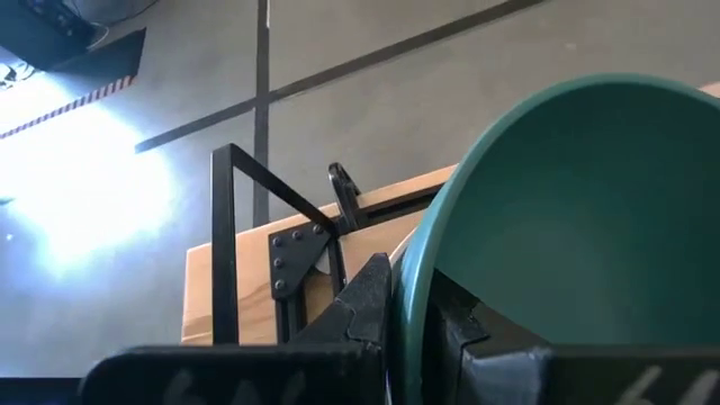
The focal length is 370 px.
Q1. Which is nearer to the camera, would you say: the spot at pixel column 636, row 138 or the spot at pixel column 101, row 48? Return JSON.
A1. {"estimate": "spot at pixel column 636, row 138"}

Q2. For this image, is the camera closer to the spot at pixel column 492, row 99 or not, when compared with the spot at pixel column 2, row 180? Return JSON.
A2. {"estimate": true}

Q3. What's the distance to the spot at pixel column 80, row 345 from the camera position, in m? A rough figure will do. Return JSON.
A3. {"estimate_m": 1.5}

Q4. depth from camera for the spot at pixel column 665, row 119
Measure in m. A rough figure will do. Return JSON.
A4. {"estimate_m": 0.1}

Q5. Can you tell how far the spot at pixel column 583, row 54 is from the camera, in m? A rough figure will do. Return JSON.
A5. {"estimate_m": 1.2}

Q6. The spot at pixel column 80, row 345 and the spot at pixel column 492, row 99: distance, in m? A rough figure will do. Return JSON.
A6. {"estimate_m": 1.9}

